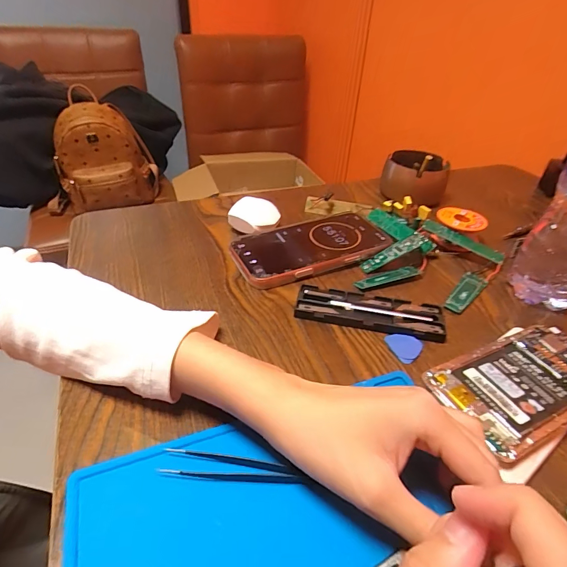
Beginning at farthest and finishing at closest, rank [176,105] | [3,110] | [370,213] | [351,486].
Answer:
[176,105], [3,110], [370,213], [351,486]

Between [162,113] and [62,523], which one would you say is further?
[162,113]

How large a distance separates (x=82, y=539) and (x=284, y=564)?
10.5 centimetres

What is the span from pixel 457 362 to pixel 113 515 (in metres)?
0.238

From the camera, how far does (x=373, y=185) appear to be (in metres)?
0.568

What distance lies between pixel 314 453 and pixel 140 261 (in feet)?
0.908

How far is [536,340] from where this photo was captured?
0.302 meters

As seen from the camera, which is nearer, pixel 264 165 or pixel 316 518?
pixel 316 518

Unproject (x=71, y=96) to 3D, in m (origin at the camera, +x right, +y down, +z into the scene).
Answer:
(-0.541, -0.478, 0.981)

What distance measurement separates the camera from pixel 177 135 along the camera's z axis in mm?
1204

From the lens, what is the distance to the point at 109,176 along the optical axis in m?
0.992

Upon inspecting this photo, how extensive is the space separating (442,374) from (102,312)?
23.9 centimetres

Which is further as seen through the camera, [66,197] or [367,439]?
[66,197]

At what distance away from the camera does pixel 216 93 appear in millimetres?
1158

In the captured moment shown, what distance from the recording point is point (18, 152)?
3.270ft

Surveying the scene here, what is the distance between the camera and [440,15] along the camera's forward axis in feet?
2.173

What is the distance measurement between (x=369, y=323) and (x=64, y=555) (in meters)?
0.249

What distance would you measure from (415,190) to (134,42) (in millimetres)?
1082

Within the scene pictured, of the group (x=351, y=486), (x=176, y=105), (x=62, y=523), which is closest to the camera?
(x=351, y=486)

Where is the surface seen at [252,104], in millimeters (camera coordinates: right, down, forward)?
(-99, -568, 1217)

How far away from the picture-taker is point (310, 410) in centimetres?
20.7

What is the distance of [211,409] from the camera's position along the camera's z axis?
0.845ft

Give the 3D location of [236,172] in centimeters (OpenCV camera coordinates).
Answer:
(-13.6, -31.9, 110.6)
